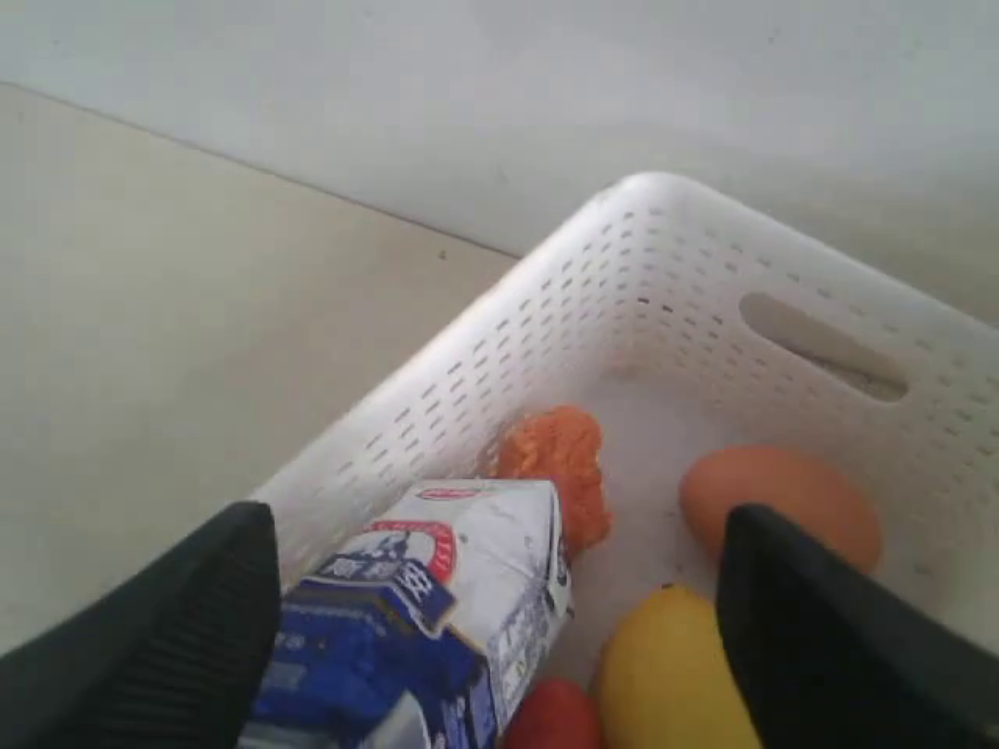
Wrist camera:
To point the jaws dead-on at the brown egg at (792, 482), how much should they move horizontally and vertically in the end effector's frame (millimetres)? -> Go 87 mm to the right and 45 mm down.
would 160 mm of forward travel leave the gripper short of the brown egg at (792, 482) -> no
